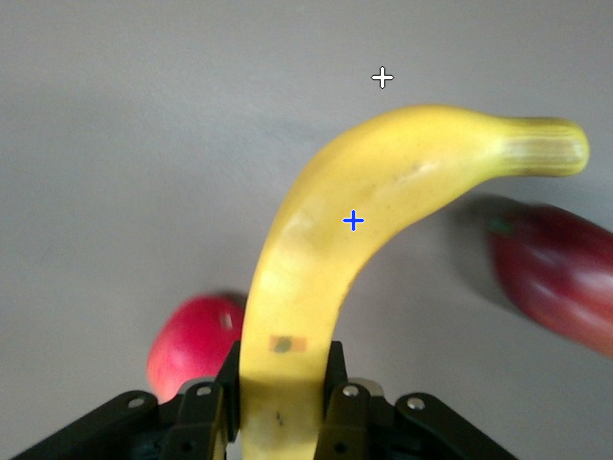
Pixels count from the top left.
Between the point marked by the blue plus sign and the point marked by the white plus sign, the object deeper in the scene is the point marked by the white plus sign.
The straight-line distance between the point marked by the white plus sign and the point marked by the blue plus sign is sixteen centimetres.
